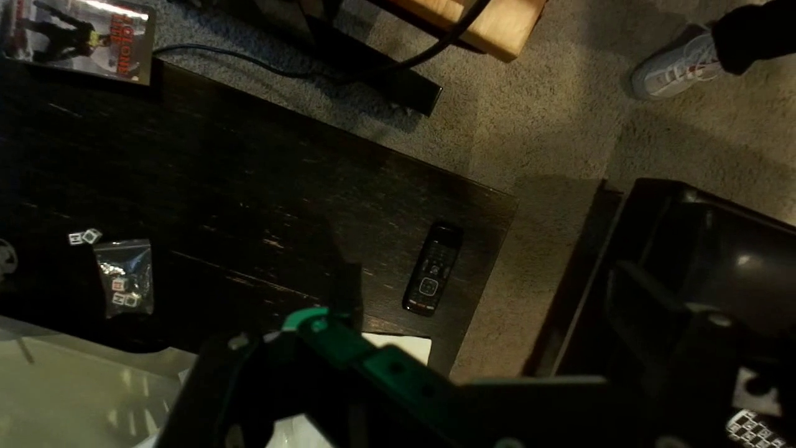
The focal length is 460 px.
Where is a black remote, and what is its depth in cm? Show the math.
Location: (434, 269)
Opposite edges: (415, 313), (451, 223)
Apparent size = sqrt((451 - 415)^2 + (313 - 223)^2) = 97 px
Real size: about 16.1 cm
Depth = focal length * real size / apparent size = 460 * 16.1 / 97 = 76.4 cm
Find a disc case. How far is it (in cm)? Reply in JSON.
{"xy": [81, 40], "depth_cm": 62.7}
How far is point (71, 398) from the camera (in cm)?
64.7
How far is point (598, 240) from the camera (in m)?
1.17
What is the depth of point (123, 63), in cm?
63.5
